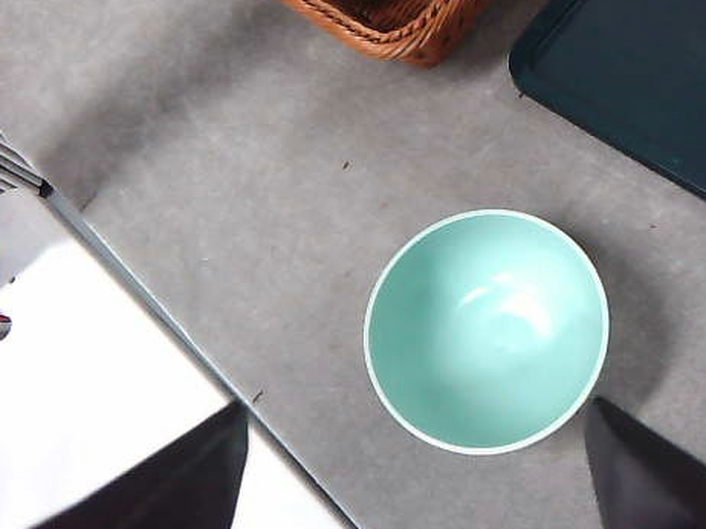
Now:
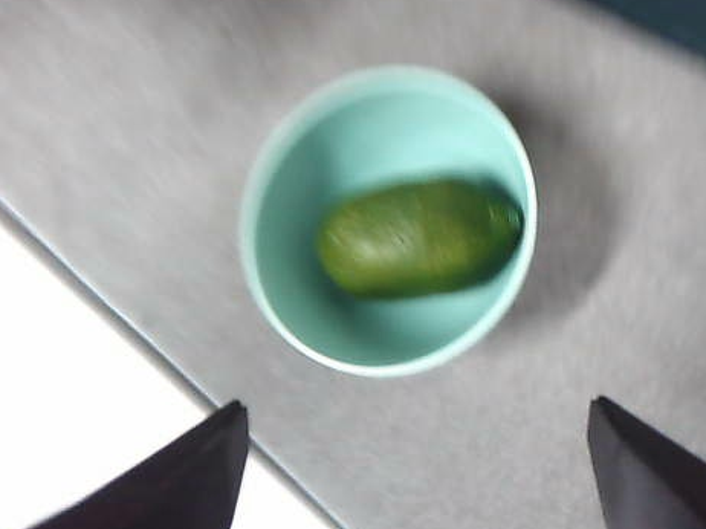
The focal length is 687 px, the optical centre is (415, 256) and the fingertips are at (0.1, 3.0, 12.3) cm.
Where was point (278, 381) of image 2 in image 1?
[367, 457]
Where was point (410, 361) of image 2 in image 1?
[489, 447]
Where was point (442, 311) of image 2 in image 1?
[521, 408]
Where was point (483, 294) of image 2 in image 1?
[557, 396]
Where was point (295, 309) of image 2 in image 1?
[398, 392]
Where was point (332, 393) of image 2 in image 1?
[414, 472]
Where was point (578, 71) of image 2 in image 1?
[638, 220]
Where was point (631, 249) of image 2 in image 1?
[680, 370]
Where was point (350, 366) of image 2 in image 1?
[437, 441]
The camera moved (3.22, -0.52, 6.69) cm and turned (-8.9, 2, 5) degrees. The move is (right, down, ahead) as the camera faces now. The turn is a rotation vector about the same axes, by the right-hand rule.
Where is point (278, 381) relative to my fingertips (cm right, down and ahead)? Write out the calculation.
Same point in image 1: (367, 457)
Lens distortion: small
Corrected for the turn = (367, 457) rotated by (8.9, -2, -5) degrees = (357, 350)
Shift in x = 357 - 278 = 79 px
Pixels from centre = 357 - 415 = -58 px
Depth = (focal length * move right - pixels from centre * move ahead) / shift = (687 * 3.22 - (-58) * 6.69) / 79 = (2212.14 - (-388.02)) / 79 = 2600.16 / 79 = 32.9 cm
Right of the camera = (x - centre x) * depth / focal length = (278 - 415) * 32.9 / 687 = -6.6 cm
Down from the camera = (y - centre y) * depth / focal length = (381 - 256) * 32.9 / 687 = 6.0 cm
Offset = (right, down, depth) - fingertips = (-6.6, 6.0, 32.9) - (0.1, 3.0, 12.3) = (-6.7, 3.0, 20.6) cm
Would the fingertips close on that exact spot? no
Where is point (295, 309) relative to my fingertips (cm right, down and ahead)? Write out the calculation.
Same point in image 1: (398, 392)
Lens distortion: small
Corrected for the turn = (398, 392) rotated by (8.9, -2, -5) degrees = (382, 286)
Shift in x = 382 - 295 = 87 px
Pixels from centre = 382 - 415 = -33 px
Depth = (focal length * move right - pixels from centre * move ahead) / shift = (687 * 3.22 - (-33) * 6.69) / 87 = (2212.14 - (-220.77)) / 87 = 2432.91 / 87 = 28.0 cm
Right of the camera = (x - centre x) * depth / focal length = (295 - 415) * 28.0 / 687 = -4.9 cm
Down from the camera = (y - centre y) * depth / focal length = (309 - 256) * 28.0 / 687 = 2.2 cm
Offset = (right, down, depth) - fingertips = (-4.9, 2.2, 28.0) - (0.1, 3.0, 12.3) = (-5.0, -0.8, 15.7) cm
Would the fingertips close on that exact spot? no
